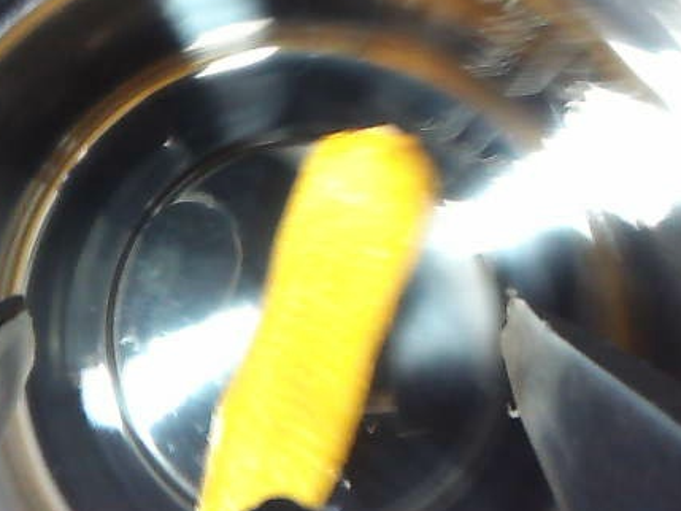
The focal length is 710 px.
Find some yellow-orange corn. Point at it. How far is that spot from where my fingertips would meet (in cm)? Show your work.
Where the fingertips would meet: at (267, 313), depth ~ 13.4 cm
Yellow-orange corn: at (367, 186), depth ~ 19.9 cm
Forward = object depth - fingertip depth = 19.9 - 13.4 = 6.5 cm
Right of the fingertips ~ 2.8 cm
Down from the fingertips ~ -2.3 cm
Total distance = sqrt(forward**2 + right**2 + down**2) = sqrt(6.5**2 + 2.8**2 + (-2.3)**2) = 7.4 cm
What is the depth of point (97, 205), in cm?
25.2
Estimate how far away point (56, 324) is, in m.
0.244
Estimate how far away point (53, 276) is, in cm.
24.4
